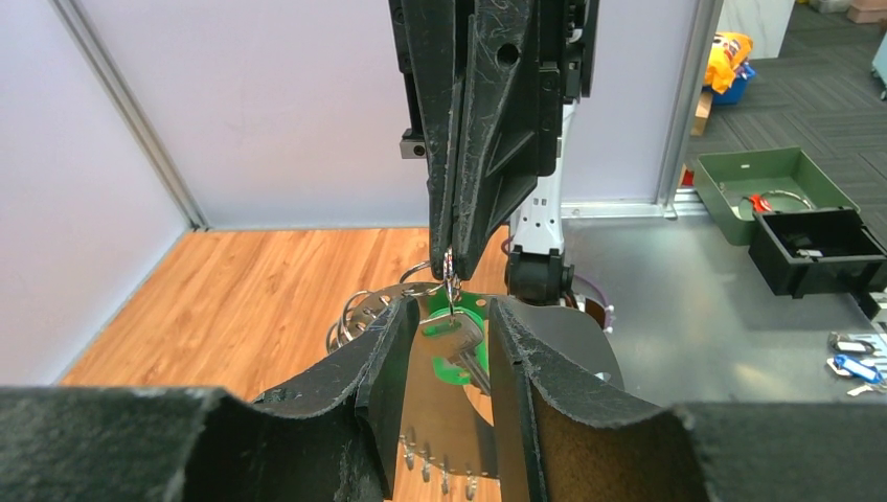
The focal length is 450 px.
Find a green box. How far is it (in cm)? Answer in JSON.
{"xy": [737, 175], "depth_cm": 88.2}
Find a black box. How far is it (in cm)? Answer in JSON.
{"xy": [811, 271], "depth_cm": 63.3}
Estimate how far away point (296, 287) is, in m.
0.816
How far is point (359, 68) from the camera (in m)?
0.779
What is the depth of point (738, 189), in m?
0.873
